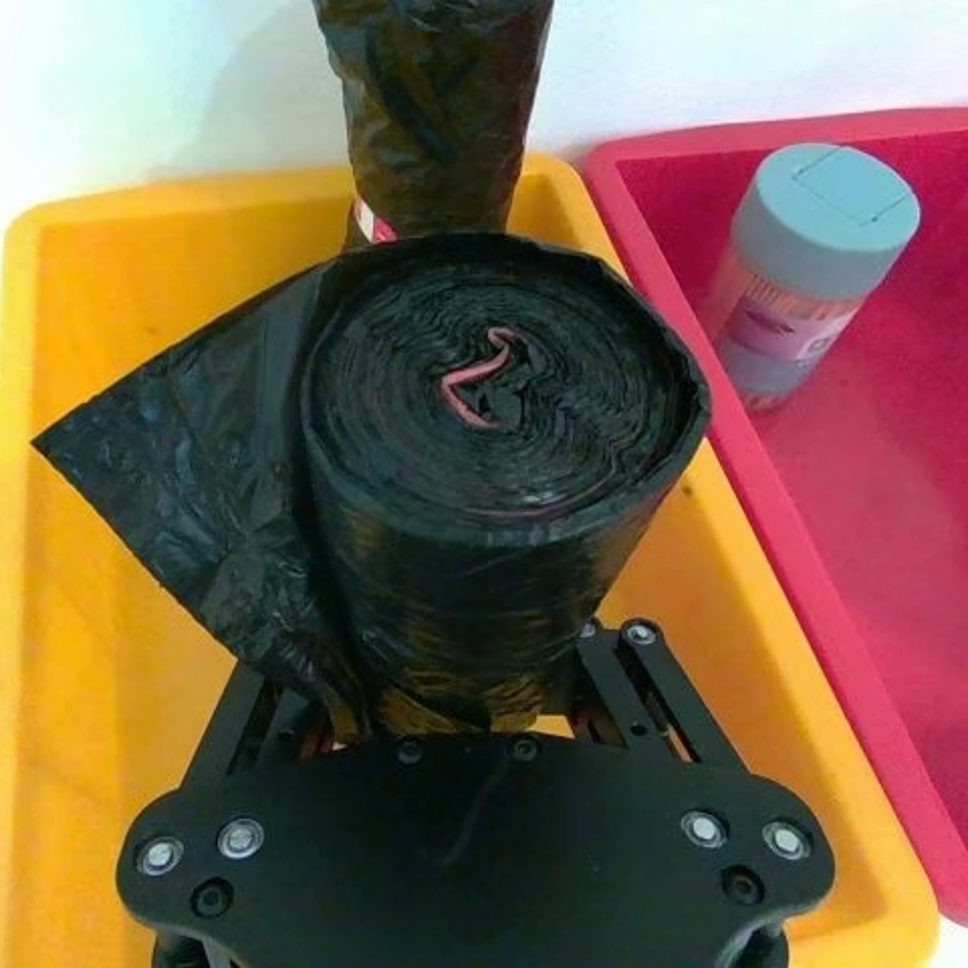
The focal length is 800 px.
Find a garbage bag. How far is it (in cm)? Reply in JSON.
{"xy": [394, 474], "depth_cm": 9.8}
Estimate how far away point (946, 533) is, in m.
0.29
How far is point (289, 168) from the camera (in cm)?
26.9
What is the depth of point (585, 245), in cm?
25.5
